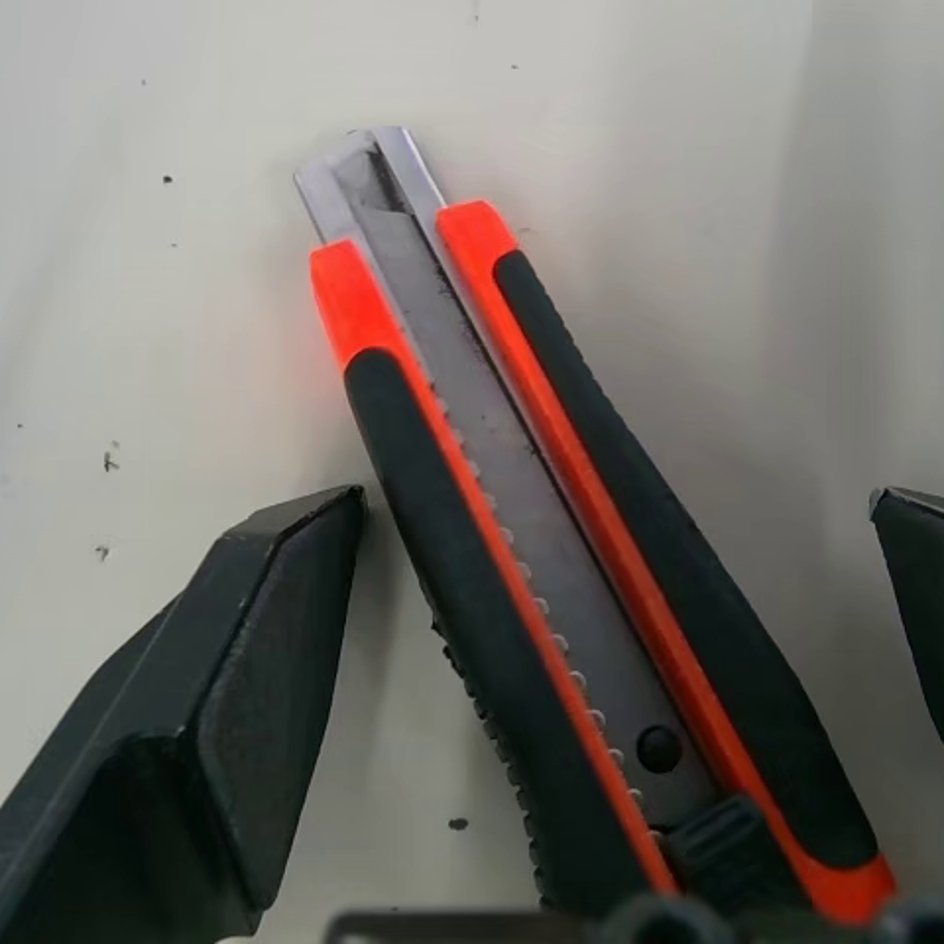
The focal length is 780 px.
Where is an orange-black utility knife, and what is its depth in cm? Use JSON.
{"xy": [667, 752], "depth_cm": 8.4}
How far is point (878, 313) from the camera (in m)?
0.118
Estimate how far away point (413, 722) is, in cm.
9.6
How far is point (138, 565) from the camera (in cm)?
10.0
